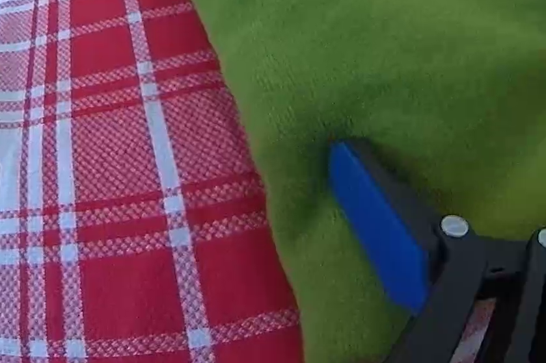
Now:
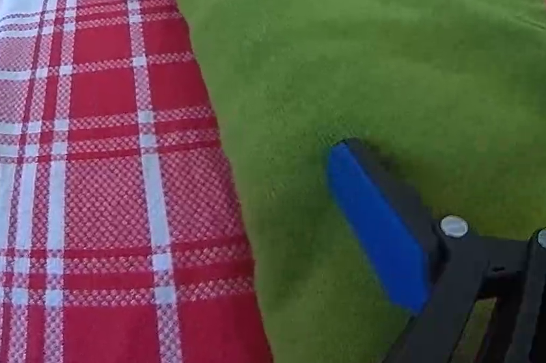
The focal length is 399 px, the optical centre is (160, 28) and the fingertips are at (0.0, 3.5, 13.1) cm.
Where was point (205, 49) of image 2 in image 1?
out of view
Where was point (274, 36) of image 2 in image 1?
out of view
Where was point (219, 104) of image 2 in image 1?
[218, 43]
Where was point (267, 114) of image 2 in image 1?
[266, 49]
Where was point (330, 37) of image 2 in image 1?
out of view
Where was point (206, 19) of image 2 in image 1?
out of view
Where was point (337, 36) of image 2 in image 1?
out of view
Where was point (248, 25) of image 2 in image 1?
out of view
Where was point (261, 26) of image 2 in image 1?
out of view
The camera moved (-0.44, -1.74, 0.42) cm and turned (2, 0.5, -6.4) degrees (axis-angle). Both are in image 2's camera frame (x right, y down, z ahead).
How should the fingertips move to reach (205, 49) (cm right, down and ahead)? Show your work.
Match in image 1: out of view, so can't triangulate
Depth ≈ 18.2 cm
Right of the camera = (x - centre x) * depth / focal length = (205 - 160) * 18.2 / 399 = 2.1 cm
Down from the camera = (y - centre y) * depth / focal length = (49 - 28) * 18.2 / 399 = 1.0 cm
Offset = (right, down, depth) - fingertips = (2.1, 1.0, 18.2) - (0.0, 3.5, 13.1) = (2.1, -2.5, 5.1) cm
Between the fingers? no
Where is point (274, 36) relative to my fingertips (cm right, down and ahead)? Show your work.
Match in image 1: out of view, so can't triangulate
Depth ≈ 16.0 cm
Right of the camera = (x - centre x) * depth / focal length = (274 - 160) * 16.0 / 399 = 4.6 cm
Down from the camera = (y - centre y) * depth / focal length = (36 - 28) * 16.0 / 399 = 0.3 cm
Offset = (right, down, depth) - fingertips = (4.6, 0.3, 16.0) - (0.0, 3.5, 13.1) = (4.6, -3.2, 2.9) cm
Between the fingers? no
